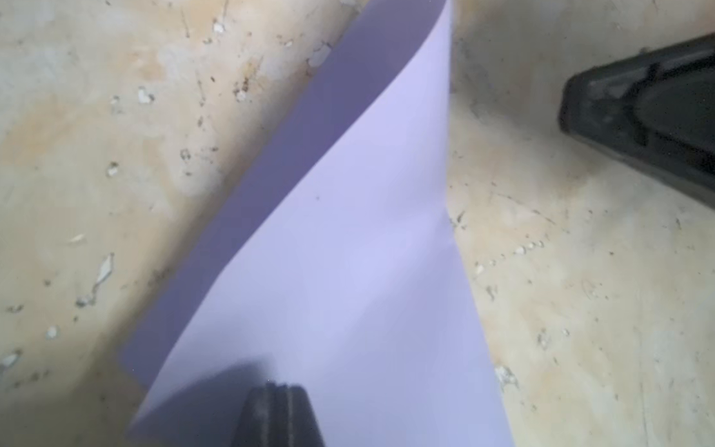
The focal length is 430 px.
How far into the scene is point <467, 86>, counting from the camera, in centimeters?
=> 16.7
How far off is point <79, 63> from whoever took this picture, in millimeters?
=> 87
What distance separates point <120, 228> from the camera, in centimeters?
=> 8.9
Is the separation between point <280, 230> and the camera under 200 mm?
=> yes
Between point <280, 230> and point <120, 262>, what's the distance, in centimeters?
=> 3.6
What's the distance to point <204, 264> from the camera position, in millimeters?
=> 92
